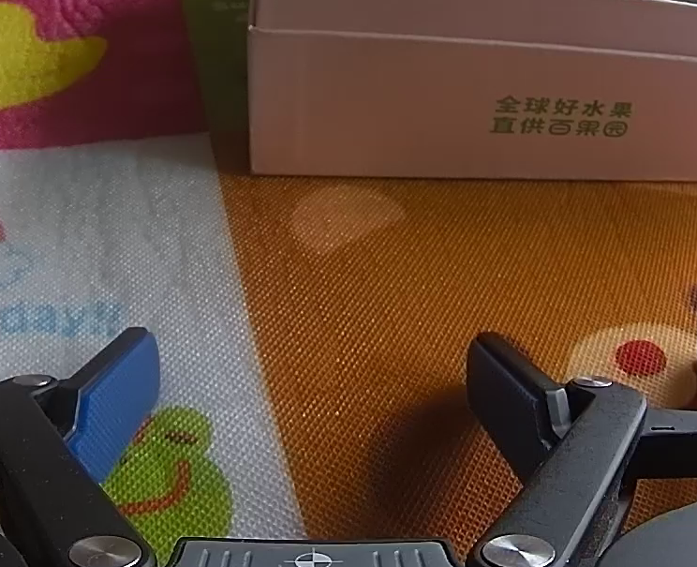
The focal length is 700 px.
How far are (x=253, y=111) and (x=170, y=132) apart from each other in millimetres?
48

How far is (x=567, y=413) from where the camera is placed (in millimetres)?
102

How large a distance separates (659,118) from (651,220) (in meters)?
0.035

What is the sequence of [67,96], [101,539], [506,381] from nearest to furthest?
[101,539], [506,381], [67,96]

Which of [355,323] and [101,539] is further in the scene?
[355,323]

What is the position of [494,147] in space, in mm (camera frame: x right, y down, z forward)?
(47, -43, 220)

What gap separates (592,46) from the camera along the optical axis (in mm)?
198

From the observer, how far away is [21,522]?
0.069 metres

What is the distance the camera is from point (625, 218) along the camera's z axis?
0.221 metres

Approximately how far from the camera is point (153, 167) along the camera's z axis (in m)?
0.223

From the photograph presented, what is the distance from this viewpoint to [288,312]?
182 millimetres

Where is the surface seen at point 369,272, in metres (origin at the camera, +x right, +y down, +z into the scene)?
(0.006, -0.003, 0.195)

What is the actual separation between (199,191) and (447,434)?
0.110 m

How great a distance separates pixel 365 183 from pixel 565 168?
68 mm

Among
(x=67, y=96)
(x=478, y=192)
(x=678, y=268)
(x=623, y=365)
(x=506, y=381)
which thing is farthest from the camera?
(x=67, y=96)

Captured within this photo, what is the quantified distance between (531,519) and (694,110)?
0.638 feet

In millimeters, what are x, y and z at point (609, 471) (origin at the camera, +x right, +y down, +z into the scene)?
(31, 23, 78)

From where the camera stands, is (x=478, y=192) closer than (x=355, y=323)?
No

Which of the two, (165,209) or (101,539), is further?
(165,209)

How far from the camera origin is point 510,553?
66 millimetres

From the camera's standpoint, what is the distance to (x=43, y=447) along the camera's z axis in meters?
0.078

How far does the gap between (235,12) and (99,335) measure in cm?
20.8

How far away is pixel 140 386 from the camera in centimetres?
13.3
